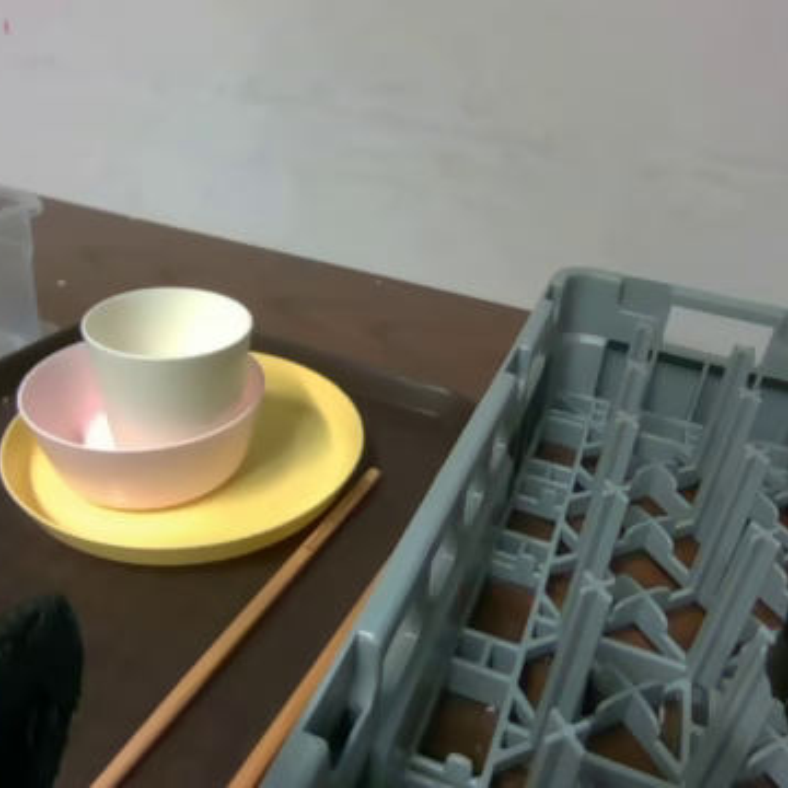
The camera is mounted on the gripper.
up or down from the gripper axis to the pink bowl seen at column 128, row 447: down
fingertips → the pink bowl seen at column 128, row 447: 11.0 inches
